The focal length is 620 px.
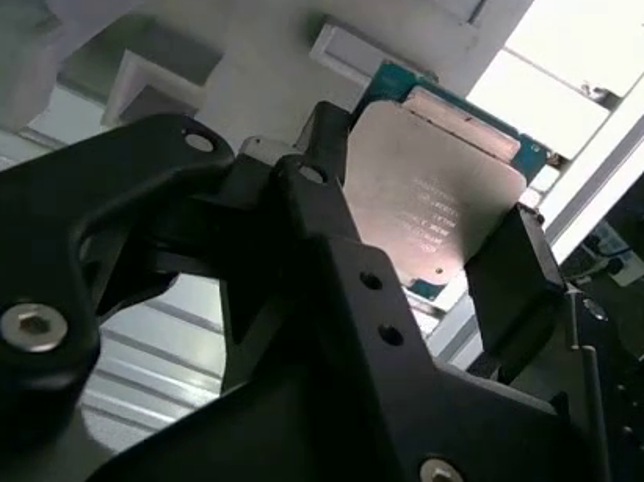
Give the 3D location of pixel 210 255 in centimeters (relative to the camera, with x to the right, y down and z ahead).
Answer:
(-1.9, 0.2, 10.9)

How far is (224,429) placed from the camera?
7.0cm

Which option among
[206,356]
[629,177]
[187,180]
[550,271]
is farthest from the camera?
[206,356]

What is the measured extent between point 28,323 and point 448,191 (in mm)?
101

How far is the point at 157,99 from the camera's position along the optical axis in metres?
0.282

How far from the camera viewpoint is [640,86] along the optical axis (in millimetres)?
280

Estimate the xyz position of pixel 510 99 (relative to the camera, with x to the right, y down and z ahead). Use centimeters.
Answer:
(9.1, -6.9, 29.1)

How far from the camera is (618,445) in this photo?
0.082 metres

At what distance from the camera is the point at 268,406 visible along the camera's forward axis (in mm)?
75

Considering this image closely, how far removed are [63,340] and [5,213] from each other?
0.021m

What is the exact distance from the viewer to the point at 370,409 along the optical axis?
68 millimetres

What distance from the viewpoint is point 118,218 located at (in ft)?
0.291

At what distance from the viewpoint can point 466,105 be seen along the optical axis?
136mm

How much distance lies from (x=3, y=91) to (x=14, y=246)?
0.099 metres

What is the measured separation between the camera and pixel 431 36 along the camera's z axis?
0.270m

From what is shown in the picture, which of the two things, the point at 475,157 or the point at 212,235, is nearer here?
the point at 212,235

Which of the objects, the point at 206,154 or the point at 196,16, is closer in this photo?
the point at 206,154

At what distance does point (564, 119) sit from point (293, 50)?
0.446 ft

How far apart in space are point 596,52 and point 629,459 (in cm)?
24.3

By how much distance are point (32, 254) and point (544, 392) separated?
0.269ft

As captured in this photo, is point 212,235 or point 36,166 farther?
point 212,235

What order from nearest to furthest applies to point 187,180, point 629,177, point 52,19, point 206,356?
point 187,180 < point 52,19 < point 629,177 < point 206,356

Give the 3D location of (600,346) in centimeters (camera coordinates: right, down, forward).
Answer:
(4.9, 1.9, 10.5)
